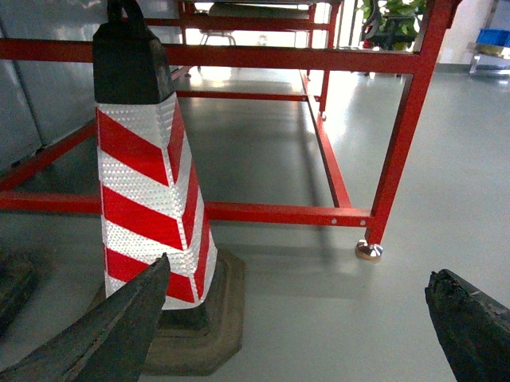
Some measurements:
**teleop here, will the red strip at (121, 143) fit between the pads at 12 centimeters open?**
Yes

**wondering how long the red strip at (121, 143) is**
It's about 12.2 centimeters long.

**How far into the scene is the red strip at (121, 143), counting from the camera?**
Close to 50.8 centimeters.

